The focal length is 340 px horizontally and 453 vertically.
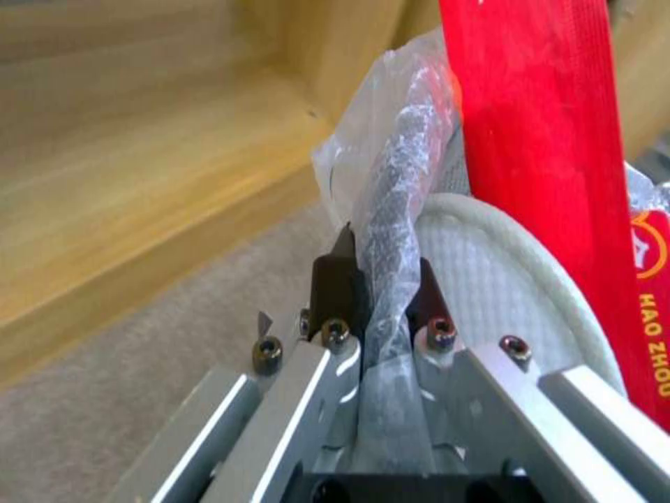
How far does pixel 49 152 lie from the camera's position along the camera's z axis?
39.0 cm

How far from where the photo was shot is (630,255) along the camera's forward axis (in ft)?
0.495

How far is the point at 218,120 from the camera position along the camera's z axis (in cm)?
50.1

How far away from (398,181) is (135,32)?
569mm

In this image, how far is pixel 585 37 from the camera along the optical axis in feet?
0.457

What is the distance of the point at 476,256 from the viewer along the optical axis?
0.561 ft

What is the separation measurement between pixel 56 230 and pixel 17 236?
0.031 meters

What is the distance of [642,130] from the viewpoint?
92.3cm

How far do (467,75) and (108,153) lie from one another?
417 mm

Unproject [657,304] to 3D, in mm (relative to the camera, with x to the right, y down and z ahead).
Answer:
(153, 18, 159)

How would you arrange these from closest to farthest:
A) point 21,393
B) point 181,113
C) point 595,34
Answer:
point 595,34, point 21,393, point 181,113

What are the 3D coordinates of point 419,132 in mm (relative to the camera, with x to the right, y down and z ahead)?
(34, -37, 137)

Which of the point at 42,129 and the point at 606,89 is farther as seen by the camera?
the point at 42,129

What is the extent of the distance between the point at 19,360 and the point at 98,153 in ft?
0.618

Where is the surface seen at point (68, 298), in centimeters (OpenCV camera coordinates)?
(-27.1, 3.5, 34.5)

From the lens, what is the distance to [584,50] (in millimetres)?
141

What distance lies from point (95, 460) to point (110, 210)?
0.687 feet

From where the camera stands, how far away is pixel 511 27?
0.162 metres

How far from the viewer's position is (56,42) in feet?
1.533

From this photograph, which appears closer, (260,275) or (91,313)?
(91,313)

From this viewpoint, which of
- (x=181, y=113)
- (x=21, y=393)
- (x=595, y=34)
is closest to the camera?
(x=595, y=34)

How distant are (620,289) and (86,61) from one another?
0.609m
